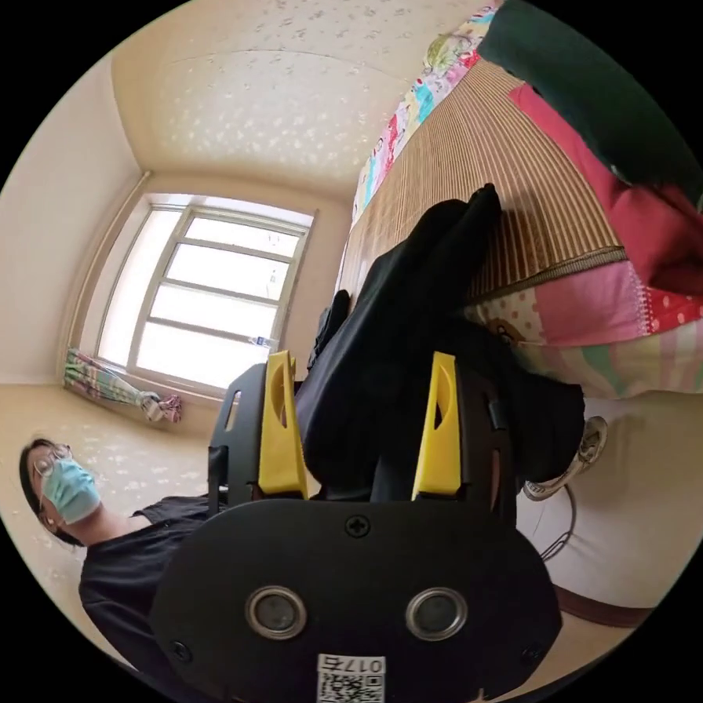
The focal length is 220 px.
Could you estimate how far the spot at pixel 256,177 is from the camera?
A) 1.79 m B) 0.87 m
A
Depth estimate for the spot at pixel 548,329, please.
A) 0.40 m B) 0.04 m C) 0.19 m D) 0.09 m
C
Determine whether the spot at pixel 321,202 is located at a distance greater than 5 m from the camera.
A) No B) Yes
A
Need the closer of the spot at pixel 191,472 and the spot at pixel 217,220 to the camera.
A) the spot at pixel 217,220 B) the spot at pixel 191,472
B
